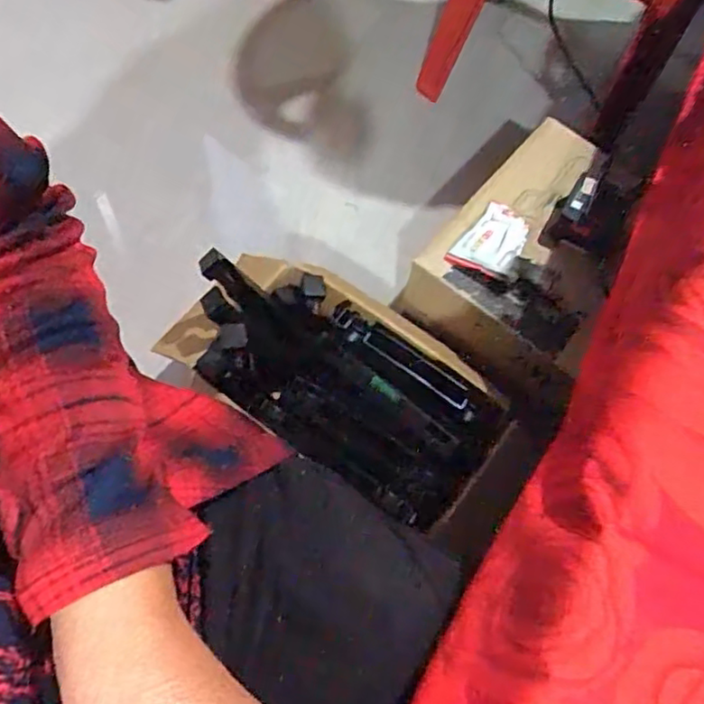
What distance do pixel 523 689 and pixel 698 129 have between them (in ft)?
1.892

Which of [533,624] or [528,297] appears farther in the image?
[528,297]

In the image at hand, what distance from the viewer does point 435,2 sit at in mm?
1424

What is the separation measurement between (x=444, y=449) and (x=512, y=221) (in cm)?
31.1

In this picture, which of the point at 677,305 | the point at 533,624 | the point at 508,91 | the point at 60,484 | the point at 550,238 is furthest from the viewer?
the point at 508,91

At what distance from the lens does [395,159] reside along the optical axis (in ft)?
4.724

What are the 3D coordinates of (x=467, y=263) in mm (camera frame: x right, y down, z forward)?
(140, -108, 774)

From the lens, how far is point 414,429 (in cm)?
68.6

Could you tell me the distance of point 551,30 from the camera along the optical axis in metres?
1.441

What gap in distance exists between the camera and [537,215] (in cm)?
83.8

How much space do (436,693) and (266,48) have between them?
4.230 feet

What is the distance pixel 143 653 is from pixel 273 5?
1339 mm

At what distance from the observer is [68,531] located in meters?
0.219

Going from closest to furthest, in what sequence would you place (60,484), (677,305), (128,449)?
(60,484), (128,449), (677,305)

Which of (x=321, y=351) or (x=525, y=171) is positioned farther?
(x=525, y=171)

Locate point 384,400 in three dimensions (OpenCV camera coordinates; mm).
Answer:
(36, 53, 699)

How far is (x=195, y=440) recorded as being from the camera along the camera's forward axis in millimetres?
382

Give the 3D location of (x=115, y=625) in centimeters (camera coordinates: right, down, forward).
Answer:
(-7.8, 9.0, 20.9)

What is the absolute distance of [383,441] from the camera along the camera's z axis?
682 mm

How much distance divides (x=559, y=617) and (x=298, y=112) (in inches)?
44.20

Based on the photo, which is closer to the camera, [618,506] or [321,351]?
[618,506]

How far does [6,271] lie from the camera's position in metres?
0.256

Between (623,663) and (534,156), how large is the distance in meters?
0.753
